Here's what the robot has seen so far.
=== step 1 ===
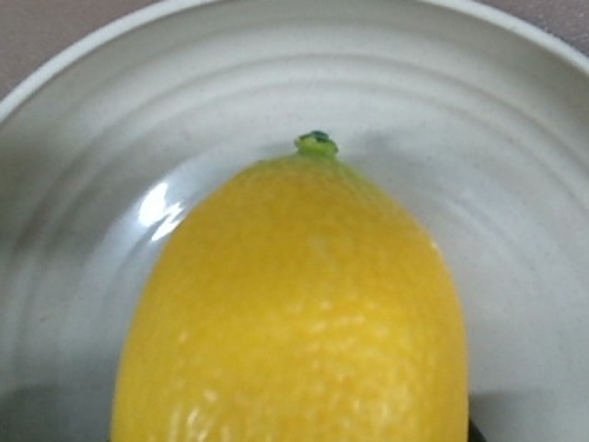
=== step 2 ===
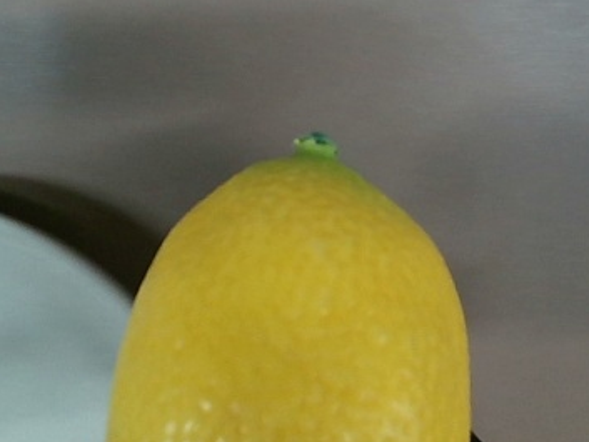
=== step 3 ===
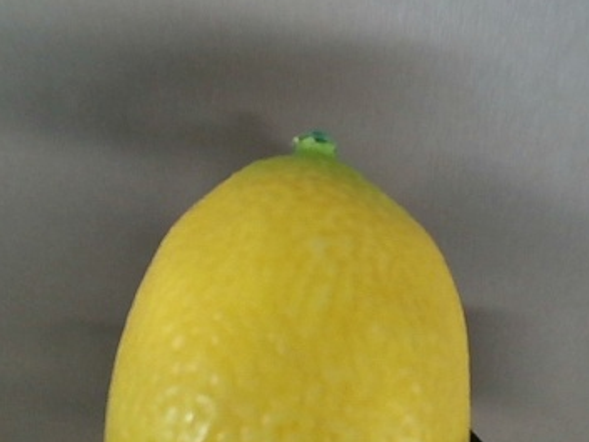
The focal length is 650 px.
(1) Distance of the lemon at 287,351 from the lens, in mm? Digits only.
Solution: 97
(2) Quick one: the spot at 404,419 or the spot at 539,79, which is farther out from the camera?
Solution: spot at 539,79
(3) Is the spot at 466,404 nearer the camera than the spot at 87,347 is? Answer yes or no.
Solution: yes
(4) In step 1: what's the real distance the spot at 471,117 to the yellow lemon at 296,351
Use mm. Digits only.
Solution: 71
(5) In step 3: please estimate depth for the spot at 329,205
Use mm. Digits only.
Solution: 110
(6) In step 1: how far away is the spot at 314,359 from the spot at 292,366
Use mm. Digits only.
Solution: 4
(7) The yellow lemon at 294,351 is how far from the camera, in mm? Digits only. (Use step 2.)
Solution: 100
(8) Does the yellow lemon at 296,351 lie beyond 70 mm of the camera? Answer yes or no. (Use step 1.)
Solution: yes
